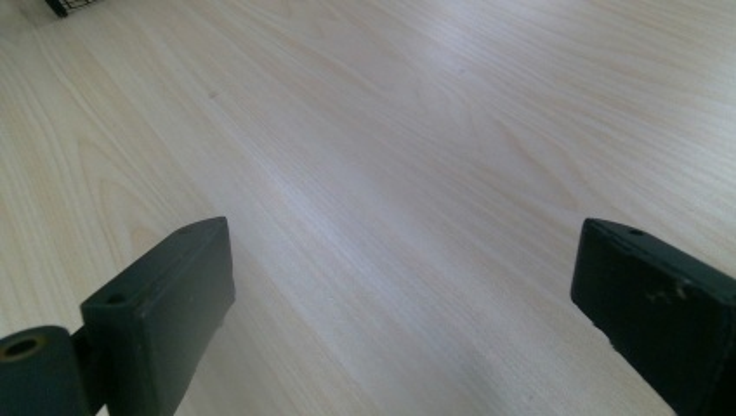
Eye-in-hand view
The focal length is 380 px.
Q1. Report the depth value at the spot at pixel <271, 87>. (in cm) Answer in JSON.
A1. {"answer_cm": 24.1}

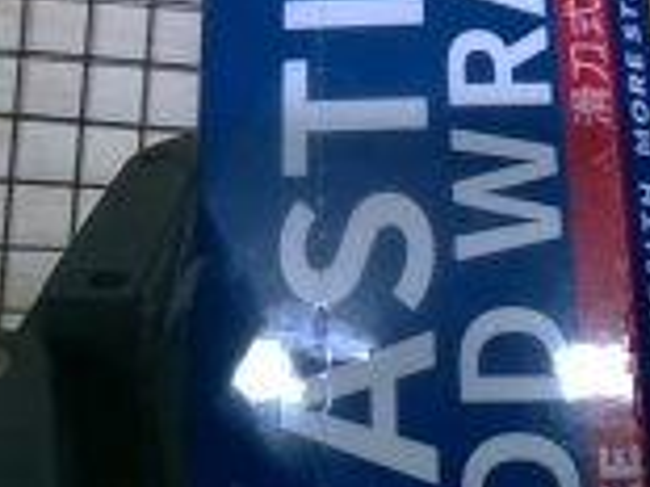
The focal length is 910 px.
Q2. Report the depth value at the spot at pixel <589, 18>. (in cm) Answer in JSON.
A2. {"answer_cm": 8.1}

